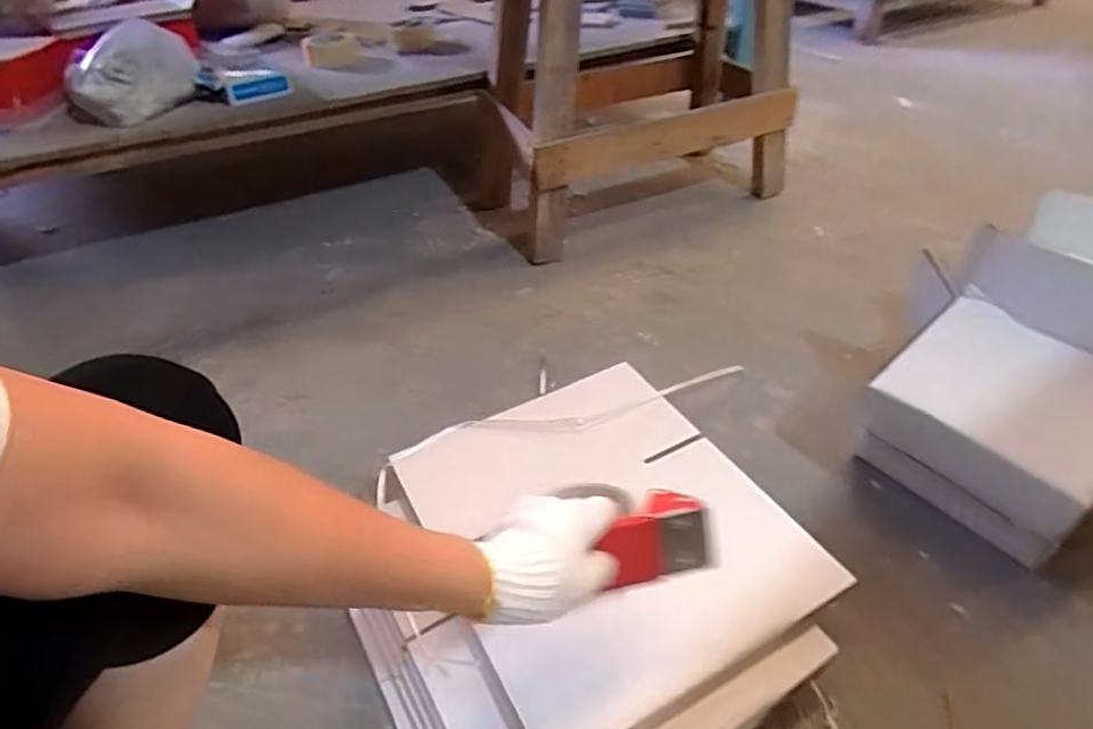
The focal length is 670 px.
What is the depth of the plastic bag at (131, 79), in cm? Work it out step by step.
Edges: (64, 73), (198, 73)
Actual size ~ 23.7 cm
Apparent size = 198 - 64 = 134 px
Distance from the camera = focal length * actual size / apparent size = 670 * 23.7 / 134 = 118.5 cm
